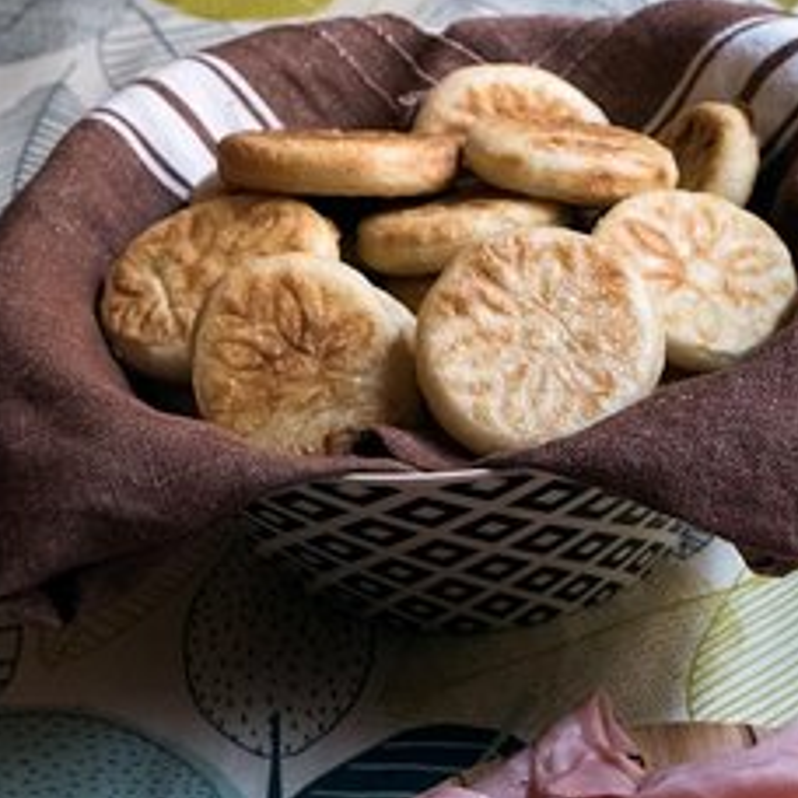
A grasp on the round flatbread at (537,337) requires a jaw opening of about 74 mm.
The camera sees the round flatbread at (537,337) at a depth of 917 mm.
